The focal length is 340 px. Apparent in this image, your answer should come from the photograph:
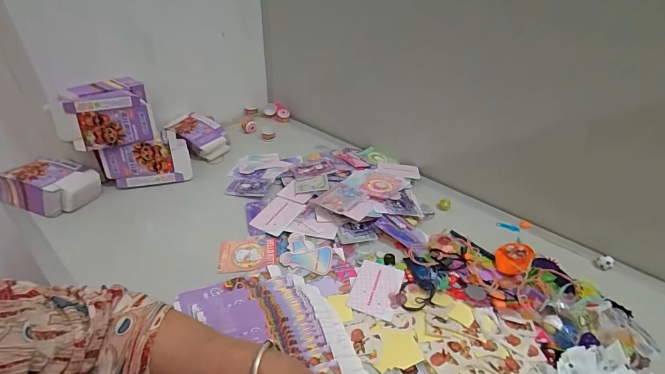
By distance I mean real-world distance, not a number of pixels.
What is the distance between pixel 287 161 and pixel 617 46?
23.20 inches

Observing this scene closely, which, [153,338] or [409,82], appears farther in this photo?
[409,82]

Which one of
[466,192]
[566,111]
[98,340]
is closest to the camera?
[98,340]

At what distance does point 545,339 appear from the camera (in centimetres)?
42.1

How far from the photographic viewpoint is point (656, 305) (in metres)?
0.505

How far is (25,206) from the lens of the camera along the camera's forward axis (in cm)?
59.0

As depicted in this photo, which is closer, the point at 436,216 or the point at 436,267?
the point at 436,267

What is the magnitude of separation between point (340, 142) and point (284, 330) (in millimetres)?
549

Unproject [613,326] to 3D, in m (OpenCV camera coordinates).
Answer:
(0.355, 0.177, 0.434)

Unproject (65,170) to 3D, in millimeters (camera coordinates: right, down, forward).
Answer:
(-479, -30, 614)

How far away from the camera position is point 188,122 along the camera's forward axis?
77.7 cm

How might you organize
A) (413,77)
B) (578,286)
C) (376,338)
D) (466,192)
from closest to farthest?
(376,338) < (578,286) < (413,77) < (466,192)

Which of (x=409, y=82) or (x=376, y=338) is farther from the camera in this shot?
(x=409, y=82)

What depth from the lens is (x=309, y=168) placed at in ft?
2.347

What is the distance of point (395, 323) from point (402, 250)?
0.467ft

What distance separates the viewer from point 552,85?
0.507 meters

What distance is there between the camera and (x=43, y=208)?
22.78 inches

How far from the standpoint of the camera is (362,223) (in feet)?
1.938

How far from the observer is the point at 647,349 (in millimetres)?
433

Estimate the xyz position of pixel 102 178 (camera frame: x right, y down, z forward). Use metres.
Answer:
(-0.441, -0.017, 0.656)

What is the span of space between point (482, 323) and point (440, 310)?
52 mm

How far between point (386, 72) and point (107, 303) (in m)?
0.520

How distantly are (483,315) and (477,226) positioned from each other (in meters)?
0.228
